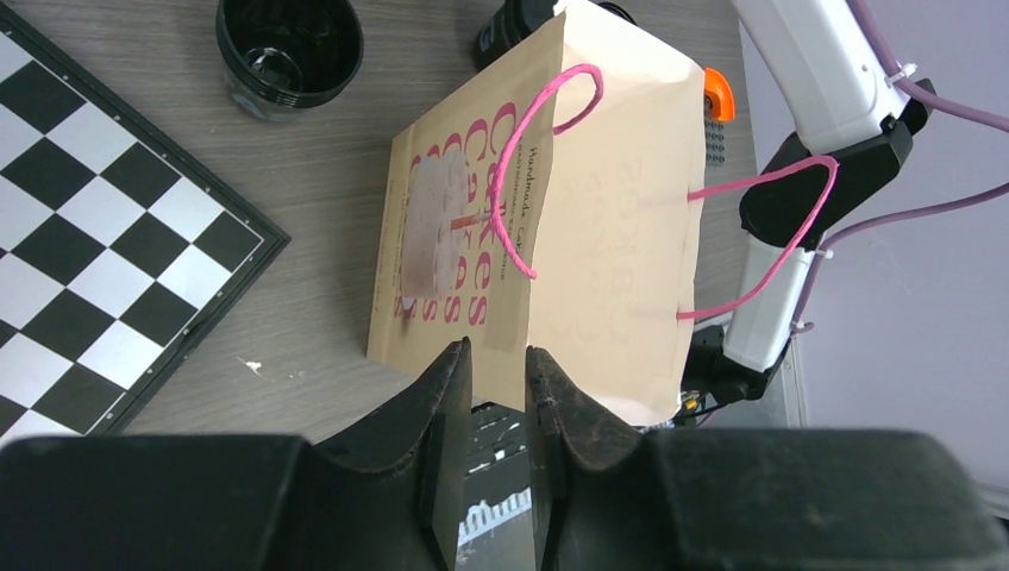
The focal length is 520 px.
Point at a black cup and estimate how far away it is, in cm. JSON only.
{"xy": [288, 41], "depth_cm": 40.0}
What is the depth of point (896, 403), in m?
0.76
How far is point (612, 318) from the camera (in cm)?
36.0
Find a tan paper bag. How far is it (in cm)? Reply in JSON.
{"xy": [600, 219], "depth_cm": 38.0}
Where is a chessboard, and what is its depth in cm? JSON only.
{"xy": [138, 246], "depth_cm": 36.3}
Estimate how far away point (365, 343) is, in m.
0.47
